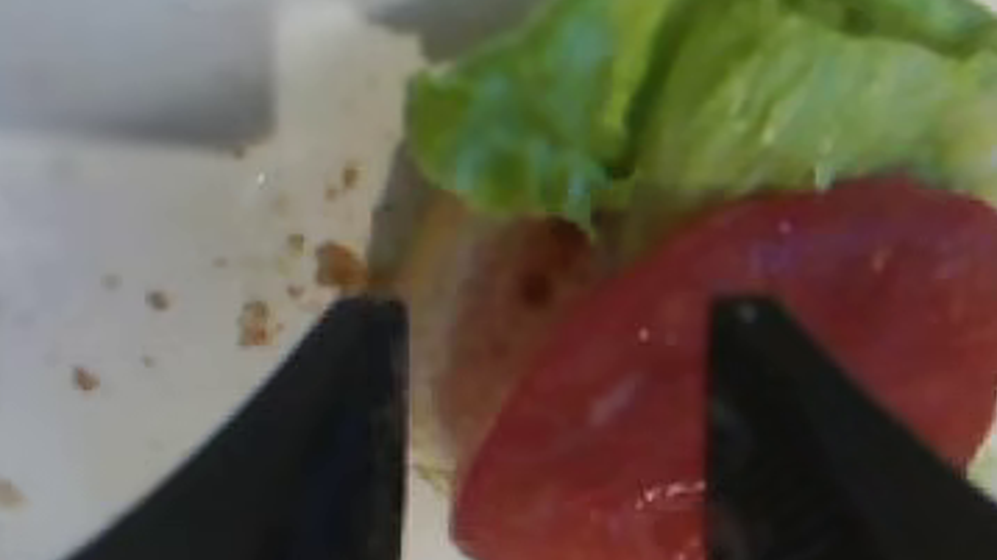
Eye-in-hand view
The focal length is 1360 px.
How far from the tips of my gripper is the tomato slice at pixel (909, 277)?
roughly 60 millimeters
